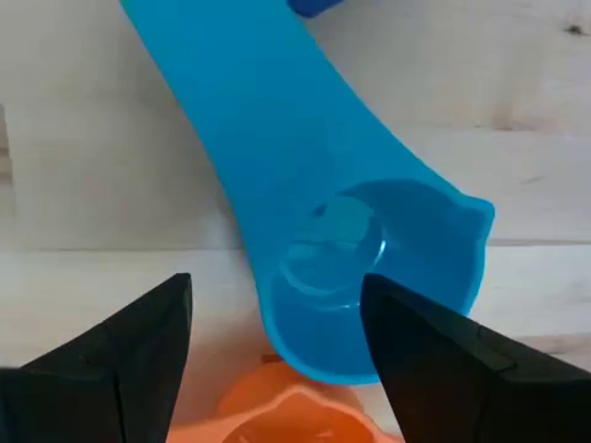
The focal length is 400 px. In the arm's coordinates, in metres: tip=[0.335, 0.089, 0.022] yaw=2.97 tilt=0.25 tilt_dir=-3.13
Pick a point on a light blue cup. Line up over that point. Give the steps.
Light blue cup: at (336, 266)
Where the gripper would land: (249, 250)
Gap right in the image: about 0.032 m
Gap up in the image: about -0.008 m
Image right, in the arm's axes = (cos(yaw), sin(yaw)) = (cos(2.97), sin(2.97)) = (-0.985, 0.171)
Image up, in the arm's axes = (-sin(yaw), cos(yaw)) = (-0.171, -0.985)
Move = gap right * image right + gap up * image up = 0.032 * (-0.985, 0.171) + (-0.008) * (-0.171, -0.985) = (-0.030, 0.013) m
Target = tip + move = (0.335, 0.089) + (-0.030, 0.013) = (0.305, 0.102) m
Length of the move = sqrt((-0.030)^2 + 0.013^2) = 0.033 m
Lined up before moving (within 0.02 m)? 0.033 >= 0.02, so no
